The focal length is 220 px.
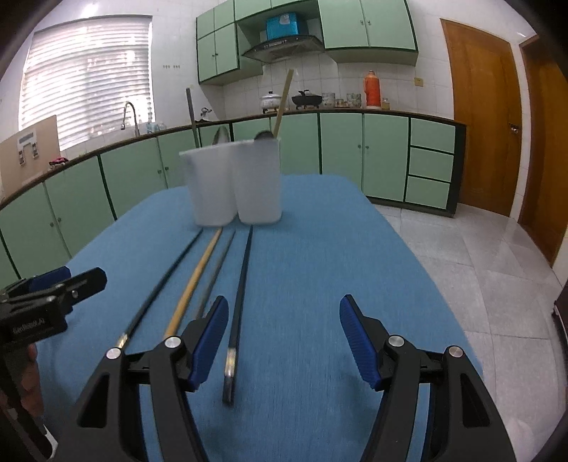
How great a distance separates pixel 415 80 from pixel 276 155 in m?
2.173

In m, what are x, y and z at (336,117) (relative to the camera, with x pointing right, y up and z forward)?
(0.412, 0.988, 1.484)

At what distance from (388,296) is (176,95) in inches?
103.45

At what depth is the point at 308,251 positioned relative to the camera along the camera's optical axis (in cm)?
25.1

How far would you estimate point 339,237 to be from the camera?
27.3 cm

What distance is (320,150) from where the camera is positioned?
5.571ft

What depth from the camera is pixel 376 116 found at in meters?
1.329

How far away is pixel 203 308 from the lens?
0.595 ft

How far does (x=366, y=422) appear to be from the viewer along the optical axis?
8.8 centimetres

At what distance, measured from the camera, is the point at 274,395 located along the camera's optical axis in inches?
4.41

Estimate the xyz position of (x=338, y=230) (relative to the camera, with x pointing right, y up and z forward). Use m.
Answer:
(0.074, 0.017, 0.290)

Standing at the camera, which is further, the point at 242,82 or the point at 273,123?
the point at 242,82

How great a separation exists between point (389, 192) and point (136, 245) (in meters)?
1.735

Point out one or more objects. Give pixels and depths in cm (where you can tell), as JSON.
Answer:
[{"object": "spoon", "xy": [220, 135], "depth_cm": 30.9}, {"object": "white holder", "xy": [234, 181], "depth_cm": 29.8}, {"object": "dark stick", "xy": [191, 117]}, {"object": "wooden-handled utensil", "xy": [283, 103]}]

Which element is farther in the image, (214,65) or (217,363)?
(214,65)

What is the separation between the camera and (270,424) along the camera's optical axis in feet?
0.311

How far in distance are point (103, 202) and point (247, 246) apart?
1421 mm

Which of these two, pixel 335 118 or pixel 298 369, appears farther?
pixel 335 118
